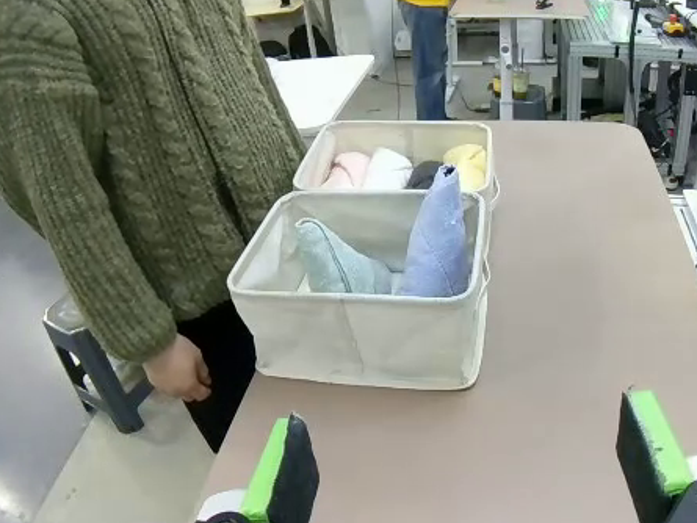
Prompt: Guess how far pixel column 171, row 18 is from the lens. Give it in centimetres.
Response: 61 cm

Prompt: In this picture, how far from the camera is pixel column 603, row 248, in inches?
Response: 31 in

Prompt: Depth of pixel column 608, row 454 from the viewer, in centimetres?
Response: 53 cm

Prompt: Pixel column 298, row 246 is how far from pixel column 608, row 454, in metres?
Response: 0.49 m

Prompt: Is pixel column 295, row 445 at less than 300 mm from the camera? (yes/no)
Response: yes

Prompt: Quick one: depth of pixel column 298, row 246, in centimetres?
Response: 80 cm

